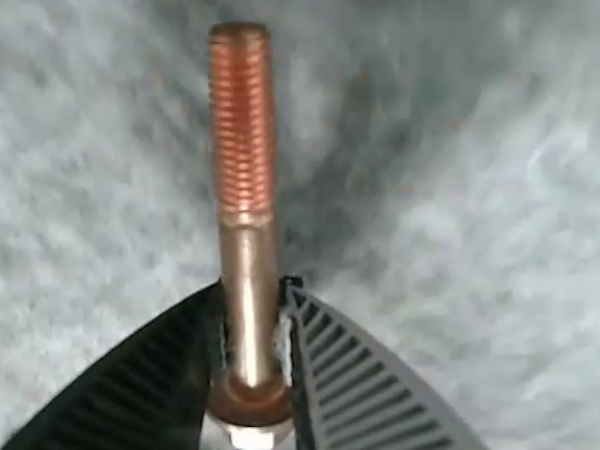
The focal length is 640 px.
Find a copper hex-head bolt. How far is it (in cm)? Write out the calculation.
Pixel: (248, 402)
Edge pixels: (229, 23), (251, 448)
Size in the image = √((251 - 229)² + (448 - 23)²) = 426 px
Real size ≈ 7.8 cm
Distance from the camera = focal length × real size / size in the image = 640 × 7.8 / 426 = 11.7 cm
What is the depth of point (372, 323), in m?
0.135
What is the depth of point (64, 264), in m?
0.140
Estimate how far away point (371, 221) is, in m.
0.123
